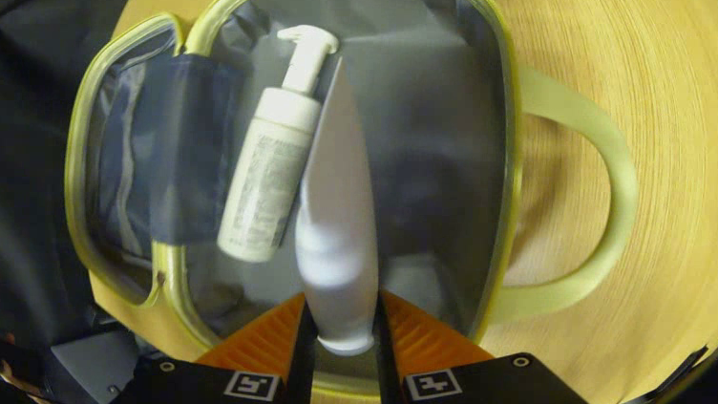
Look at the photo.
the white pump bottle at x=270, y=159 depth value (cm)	19.5
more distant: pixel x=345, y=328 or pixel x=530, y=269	pixel x=530, y=269
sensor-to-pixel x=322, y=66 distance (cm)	20.3
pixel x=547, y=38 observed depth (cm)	16.1
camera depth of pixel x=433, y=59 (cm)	19.1
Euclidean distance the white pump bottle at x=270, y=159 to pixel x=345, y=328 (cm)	13.1
